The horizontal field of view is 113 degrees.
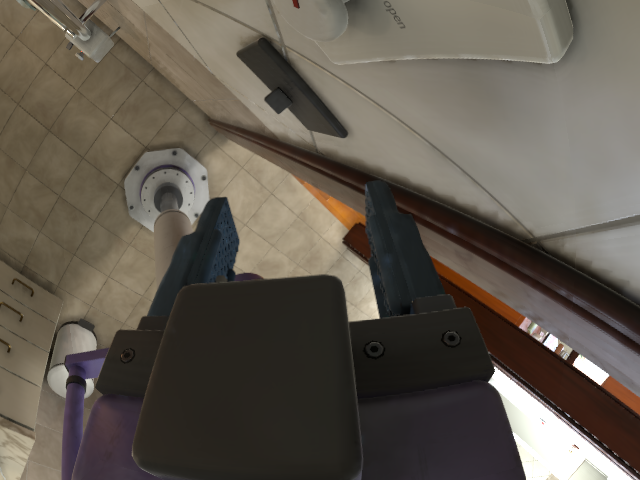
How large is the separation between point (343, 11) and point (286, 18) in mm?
25

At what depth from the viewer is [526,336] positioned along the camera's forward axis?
94.3 centimetres

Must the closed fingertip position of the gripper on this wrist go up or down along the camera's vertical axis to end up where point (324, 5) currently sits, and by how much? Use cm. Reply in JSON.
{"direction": "up", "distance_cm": 5.6}

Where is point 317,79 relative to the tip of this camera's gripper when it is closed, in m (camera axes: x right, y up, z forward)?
(0.008, 0.112, 0.075)

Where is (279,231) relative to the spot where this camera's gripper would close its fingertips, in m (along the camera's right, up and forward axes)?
(-0.191, 0.029, 1.455)

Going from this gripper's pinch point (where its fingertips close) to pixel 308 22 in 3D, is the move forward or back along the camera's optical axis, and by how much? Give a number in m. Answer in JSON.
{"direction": "back", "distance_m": 0.066}

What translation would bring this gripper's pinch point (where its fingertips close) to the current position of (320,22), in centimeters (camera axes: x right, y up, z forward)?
(1.1, 5.5, -7.1)

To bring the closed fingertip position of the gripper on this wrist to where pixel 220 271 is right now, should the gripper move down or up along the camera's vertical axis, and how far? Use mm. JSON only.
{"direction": "down", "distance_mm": 26}

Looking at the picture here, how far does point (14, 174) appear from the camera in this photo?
897mm

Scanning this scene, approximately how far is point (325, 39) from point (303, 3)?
0.02 meters

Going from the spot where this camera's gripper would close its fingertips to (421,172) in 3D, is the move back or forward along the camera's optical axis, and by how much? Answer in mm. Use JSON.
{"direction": "forward", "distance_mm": 89}

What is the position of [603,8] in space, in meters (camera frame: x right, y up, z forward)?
(0.074, 0.061, 0.046)

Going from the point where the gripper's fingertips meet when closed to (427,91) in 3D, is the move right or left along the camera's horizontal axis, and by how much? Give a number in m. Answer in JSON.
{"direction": "right", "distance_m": 0.066}

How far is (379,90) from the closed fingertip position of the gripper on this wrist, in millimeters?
95

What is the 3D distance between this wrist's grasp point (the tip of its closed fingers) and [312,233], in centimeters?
155.3

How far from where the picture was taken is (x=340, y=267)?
1897mm

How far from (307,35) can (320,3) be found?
0.071 feet

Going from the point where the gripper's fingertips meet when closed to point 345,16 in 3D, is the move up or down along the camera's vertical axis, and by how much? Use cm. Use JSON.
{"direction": "up", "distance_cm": 5.7}

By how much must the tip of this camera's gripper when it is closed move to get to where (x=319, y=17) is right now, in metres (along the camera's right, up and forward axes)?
(0.010, 0.056, -0.073)

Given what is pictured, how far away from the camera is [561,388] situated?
0.76 meters
